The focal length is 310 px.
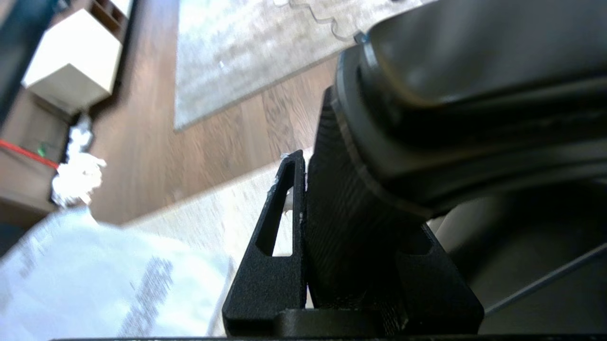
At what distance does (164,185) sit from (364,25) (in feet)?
4.46

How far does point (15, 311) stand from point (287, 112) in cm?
127.8

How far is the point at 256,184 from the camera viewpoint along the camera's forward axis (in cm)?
32.3

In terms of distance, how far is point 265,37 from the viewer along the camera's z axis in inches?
74.16

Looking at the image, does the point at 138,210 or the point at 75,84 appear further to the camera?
the point at 75,84

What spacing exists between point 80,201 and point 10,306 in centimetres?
180.0

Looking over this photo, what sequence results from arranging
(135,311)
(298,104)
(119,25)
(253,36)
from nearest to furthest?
(135,311), (298,104), (253,36), (119,25)

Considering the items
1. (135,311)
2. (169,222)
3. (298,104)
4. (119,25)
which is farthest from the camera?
(119,25)

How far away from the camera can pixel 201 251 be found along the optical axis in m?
0.30

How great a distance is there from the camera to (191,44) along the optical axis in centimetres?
217.9

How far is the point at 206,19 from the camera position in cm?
225.5

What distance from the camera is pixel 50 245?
0.41 meters

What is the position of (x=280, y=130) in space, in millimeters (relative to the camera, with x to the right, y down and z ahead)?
(-112, -204, 1496)

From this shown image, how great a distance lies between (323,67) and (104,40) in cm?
171.6

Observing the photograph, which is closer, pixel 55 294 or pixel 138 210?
pixel 55 294

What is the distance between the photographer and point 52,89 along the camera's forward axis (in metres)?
2.02

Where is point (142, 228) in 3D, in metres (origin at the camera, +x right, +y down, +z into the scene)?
(-0.189, 0.067, 0.357)

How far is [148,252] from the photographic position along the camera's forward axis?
331mm

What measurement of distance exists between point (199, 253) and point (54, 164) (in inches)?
89.47

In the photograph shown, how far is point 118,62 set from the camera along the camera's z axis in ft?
7.49

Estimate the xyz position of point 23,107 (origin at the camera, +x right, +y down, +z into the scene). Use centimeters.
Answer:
(-181.0, -41.5, 196.9)

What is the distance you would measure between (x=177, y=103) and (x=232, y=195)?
5.943 feet

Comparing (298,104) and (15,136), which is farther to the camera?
(15,136)
